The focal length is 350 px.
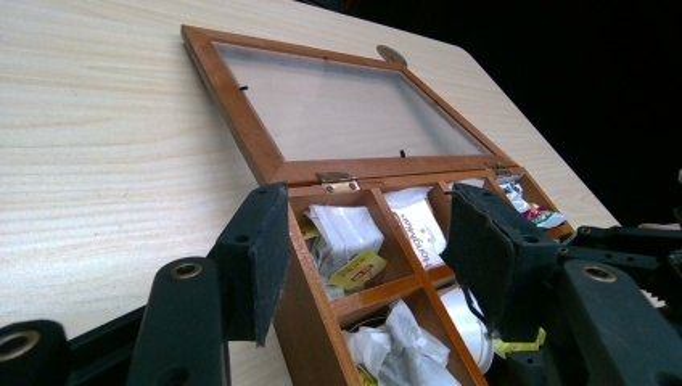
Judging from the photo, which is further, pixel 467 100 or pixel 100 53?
pixel 467 100

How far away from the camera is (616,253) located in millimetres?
208

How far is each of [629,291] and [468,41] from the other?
1390 millimetres

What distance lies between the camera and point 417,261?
19.1 centimetres

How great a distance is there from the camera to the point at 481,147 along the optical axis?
33.8 cm

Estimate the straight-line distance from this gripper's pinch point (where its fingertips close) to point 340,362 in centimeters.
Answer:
6.6

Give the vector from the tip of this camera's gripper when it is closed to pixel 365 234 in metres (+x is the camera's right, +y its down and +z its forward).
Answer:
(0.004, 0.015, 0.080)

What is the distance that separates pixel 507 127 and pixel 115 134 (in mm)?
494

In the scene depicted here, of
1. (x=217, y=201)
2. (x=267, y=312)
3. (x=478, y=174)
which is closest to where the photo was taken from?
(x=267, y=312)

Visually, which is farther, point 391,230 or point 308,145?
point 308,145

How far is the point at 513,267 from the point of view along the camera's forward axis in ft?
0.24

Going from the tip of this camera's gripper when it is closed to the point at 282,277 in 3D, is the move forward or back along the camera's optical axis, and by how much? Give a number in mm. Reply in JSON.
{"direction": "back", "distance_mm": 19}

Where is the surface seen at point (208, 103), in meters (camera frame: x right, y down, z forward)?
(-0.101, -0.068, 0.264)

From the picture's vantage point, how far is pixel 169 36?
29.0cm

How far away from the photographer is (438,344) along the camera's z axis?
6.72 inches

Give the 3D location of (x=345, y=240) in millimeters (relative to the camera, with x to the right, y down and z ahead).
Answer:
(2, 24, 181)

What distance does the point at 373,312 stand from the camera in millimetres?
173

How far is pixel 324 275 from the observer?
180 mm

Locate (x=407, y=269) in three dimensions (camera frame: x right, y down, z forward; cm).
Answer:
(3.6, 4.1, 18.8)

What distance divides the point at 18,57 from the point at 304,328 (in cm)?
23.9

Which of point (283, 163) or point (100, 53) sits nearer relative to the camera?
point (283, 163)

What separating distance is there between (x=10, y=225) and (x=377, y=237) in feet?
0.58

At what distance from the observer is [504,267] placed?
7.5 centimetres

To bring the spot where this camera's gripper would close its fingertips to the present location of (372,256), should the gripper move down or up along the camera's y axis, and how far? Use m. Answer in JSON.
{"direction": "down", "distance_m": 0.027}

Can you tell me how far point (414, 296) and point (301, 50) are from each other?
26.2 cm

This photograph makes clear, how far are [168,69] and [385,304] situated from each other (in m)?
0.23

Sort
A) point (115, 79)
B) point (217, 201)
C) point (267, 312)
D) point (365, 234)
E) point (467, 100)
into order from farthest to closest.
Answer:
point (467, 100) > point (115, 79) > point (217, 201) > point (365, 234) > point (267, 312)
